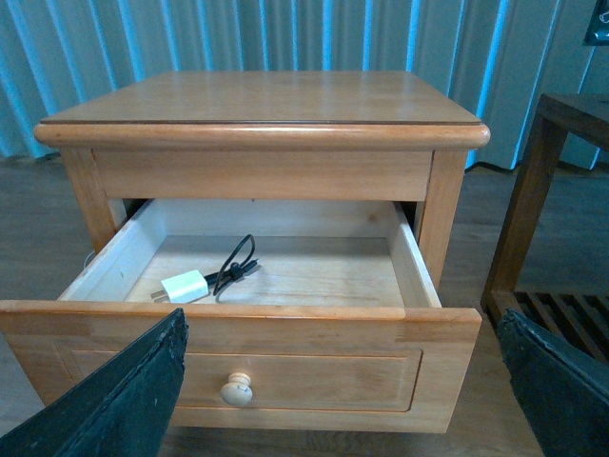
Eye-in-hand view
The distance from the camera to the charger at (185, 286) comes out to 44.3cm.
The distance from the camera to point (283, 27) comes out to 139.0cm.
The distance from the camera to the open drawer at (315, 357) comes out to 30.0cm.
